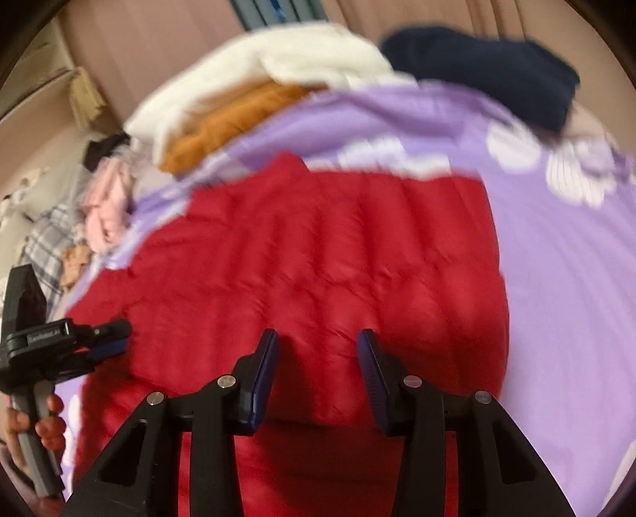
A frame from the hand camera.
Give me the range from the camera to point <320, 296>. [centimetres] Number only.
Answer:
14.7
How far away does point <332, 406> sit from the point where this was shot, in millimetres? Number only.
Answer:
108
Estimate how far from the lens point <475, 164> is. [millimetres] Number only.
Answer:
230
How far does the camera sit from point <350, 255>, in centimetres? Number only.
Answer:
15.9
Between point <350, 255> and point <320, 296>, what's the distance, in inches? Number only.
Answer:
1.4
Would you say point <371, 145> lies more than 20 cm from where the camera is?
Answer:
yes
